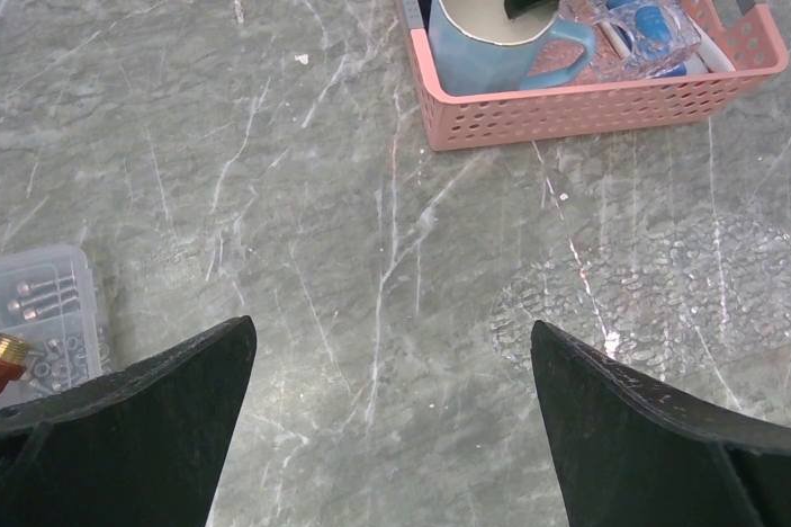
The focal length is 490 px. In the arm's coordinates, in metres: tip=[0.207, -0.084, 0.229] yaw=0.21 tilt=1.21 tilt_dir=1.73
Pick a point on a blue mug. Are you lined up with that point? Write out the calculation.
Blue mug: at (486, 45)
Going straight down, the gripper lands at: (365, 389)
Gap right in the image ~ 0.066 m
Gap up in the image ~ 0.207 m
Image right, in the arm's axes = (cos(yaw), sin(yaw)) = (cos(0.21), sin(0.21)) = (0.978, 0.208)
Image up, in the arm's axes = (-sin(yaw), cos(yaw)) = (-0.208, 0.978)
Move = gap right * image right + gap up * image up = 0.066 * (0.978, 0.208) + 0.207 * (-0.208, 0.978) = (0.021, 0.216) m
Goal = tip + move = (0.207, -0.084) + (0.021, 0.216) = (0.228, 0.132) m
Distance to move = sqrt(0.021**2 + 0.216**2) = 0.217 m
Lined up (within 0.02 m)? 0.217 >= 0.02, so no
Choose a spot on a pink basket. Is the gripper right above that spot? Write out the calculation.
Pink basket: at (509, 117)
Going straight down, the gripper lands at: (365, 389)
Gap right in the image ~ 0.101 m
Gap up in the image ~ 0.200 m
Image right, in the arm's axes = (cos(yaw), sin(yaw)) = (cos(0.21), sin(0.21)) = (0.978, 0.208)
Image up, in the arm's axes = (-sin(yaw), cos(yaw)) = (-0.208, 0.978)
Move = gap right * image right + gap up * image up = 0.101 * (0.978, 0.208) + 0.200 * (-0.208, 0.978) = (0.057, 0.217) m
Goal = tip + move = (0.207, -0.084) + (0.057, 0.217) = (0.264, 0.133) m
Distance to move = sqrt(0.057**2 + 0.217**2) = 0.224 m
Lined up (within 0.02 m)? 0.224 >= 0.02, so no
